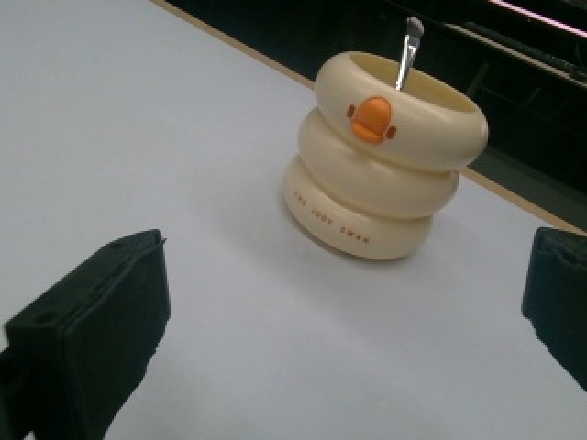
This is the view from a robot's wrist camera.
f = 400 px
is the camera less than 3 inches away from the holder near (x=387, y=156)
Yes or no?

No

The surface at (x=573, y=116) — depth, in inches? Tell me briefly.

It's about 57.9 inches away.

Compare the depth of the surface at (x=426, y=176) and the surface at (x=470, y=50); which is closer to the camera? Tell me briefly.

The surface at (x=426, y=176) is closer.

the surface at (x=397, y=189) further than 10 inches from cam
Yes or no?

No

